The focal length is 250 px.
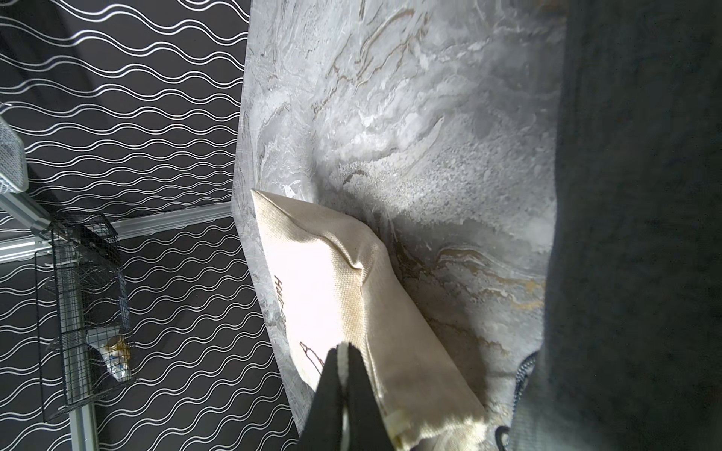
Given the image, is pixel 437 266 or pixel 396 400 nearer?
pixel 396 400

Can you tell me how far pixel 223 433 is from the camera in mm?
625

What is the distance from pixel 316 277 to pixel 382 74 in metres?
0.140

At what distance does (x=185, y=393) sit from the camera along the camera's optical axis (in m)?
0.627

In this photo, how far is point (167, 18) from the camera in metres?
0.362

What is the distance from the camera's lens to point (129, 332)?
1.863ft

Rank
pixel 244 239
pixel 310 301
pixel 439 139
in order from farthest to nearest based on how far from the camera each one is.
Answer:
pixel 244 239 > pixel 310 301 > pixel 439 139

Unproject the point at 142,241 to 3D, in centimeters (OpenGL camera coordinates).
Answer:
(-59.3, -5.7, -72.3)

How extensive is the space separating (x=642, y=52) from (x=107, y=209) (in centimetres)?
90.1

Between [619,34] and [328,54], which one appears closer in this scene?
[619,34]

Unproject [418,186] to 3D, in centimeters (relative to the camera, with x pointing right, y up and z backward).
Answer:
(4.7, 2.2, -17.1)

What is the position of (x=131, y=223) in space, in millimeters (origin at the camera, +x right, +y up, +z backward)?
(-613, -7, -709)

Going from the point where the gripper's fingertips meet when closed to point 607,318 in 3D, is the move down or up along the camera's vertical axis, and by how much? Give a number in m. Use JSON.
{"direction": "up", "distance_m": 0.028}

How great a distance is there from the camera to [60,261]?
0.603m

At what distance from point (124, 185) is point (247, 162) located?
0.344 m

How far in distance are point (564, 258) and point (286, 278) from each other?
17.3 cm

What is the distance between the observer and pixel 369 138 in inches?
7.95

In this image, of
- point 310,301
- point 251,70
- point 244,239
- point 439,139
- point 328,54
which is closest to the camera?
point 439,139

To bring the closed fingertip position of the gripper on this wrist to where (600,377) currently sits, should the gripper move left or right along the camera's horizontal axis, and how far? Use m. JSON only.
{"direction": "right", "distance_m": 0.061}

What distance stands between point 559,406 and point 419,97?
14.9 centimetres

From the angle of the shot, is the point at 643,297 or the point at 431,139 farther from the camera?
the point at 431,139

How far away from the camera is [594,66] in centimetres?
7.0

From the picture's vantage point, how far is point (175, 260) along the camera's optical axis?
2.417 feet

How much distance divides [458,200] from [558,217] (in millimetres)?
67

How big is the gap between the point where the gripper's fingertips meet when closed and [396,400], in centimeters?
5.2

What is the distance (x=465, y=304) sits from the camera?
0.159 metres

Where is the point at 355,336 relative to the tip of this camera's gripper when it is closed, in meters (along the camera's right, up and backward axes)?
(0.003, -0.017, -0.062)
